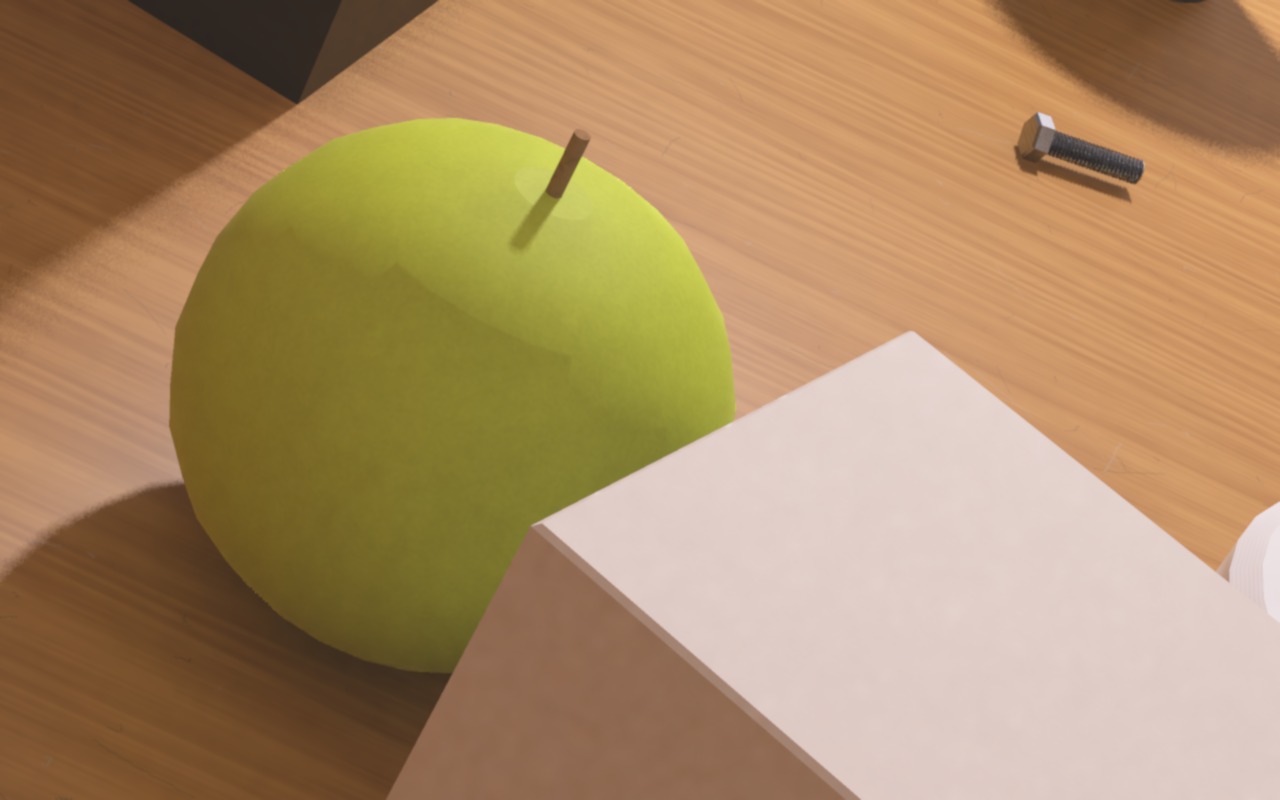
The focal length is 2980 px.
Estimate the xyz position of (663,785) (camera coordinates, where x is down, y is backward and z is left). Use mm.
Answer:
(44, -342, -3)

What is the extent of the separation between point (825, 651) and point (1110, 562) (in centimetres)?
5.8

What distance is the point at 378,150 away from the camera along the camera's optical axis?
415mm

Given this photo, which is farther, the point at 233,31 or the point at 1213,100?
the point at 1213,100

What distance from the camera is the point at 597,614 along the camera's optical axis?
34.1 centimetres

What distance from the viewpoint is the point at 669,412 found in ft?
1.336

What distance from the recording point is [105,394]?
0.462 meters

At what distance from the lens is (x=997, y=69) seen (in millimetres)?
694

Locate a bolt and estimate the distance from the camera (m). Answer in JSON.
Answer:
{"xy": [1075, 151], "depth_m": 0.663}

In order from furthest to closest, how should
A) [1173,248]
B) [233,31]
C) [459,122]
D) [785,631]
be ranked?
[1173,248] > [233,31] > [459,122] > [785,631]

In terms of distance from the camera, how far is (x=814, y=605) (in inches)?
13.90

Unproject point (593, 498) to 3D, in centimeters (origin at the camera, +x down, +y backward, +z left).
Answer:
(1.2, -35.1, 0.5)

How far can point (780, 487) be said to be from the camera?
369mm

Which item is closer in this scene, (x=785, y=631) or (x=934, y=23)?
(x=785, y=631)

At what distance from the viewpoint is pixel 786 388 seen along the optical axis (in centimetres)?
54.7

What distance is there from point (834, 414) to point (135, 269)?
15.1cm

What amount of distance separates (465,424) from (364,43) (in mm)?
195

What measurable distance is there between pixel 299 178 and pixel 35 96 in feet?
0.394
